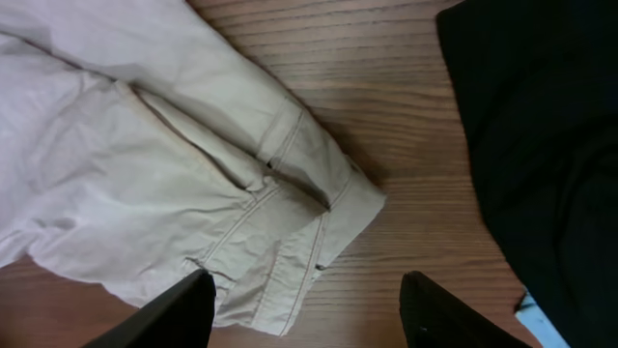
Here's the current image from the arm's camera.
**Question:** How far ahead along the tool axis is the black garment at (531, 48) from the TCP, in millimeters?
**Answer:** 172 mm

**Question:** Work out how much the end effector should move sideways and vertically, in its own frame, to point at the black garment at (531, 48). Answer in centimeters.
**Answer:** Right 16.3 cm, up 5.9 cm

